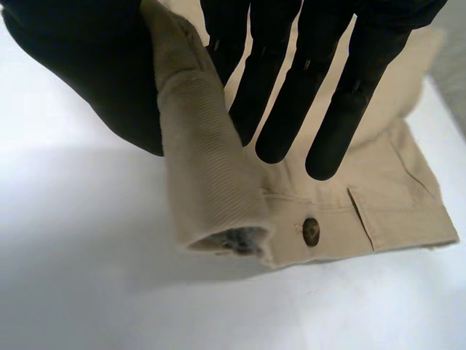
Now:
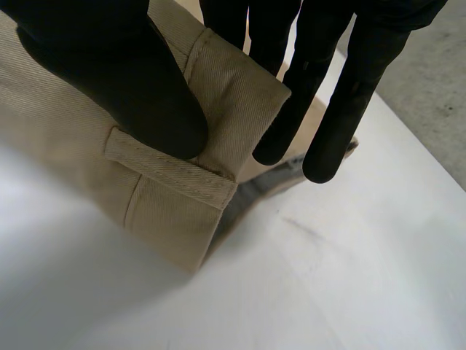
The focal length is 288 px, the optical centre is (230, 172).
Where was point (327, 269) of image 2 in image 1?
[330, 296]
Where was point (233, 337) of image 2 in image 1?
[210, 326]
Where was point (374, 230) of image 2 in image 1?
[400, 273]
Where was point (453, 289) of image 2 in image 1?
out of view
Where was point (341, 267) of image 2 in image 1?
[347, 299]
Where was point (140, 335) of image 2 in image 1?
[127, 293]
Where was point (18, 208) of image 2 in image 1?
[61, 152]
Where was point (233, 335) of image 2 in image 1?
[210, 324]
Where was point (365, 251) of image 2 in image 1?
[381, 292]
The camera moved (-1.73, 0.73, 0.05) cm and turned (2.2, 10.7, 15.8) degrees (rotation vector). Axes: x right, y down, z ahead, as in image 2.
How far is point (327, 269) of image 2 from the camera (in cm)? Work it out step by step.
Same point in image 1: (330, 296)
Lens distortion: small
With the camera's turn undone = (330, 296) rotated by (-2.2, -10.7, -15.8) degrees = (304, 278)
Shift in x = 304 - 327 = -23 px
Pixels from centre = 304 - 230 = 74 px
Depth = (focal length * move right - pixels from centre * move ahead) / shift = (288 * (-1.73) - 74 * 0.05) / (-23) = (-498.24 - 3.7) / (-23) = -501.94 / (-23) = 21.8 cm
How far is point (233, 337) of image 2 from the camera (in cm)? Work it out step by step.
Same point in image 1: (210, 326)
Lens distortion: small
With the camera's turn undone = (210, 326) rotated by (-2.2, -10.7, -15.8) degrees = (201, 350)
Shift in x = 201 - 233 = -32 px
Pixels from centre = 201 - 230 = -29 px
Depth = (focal length * move right - pixels from centre * move ahead) / shift = (288 * (-1.73) - (-29) * 0.05) / (-32) = (-498.24 - (-1.45)) / (-32) = -496.79 / (-32) = 15.5 cm
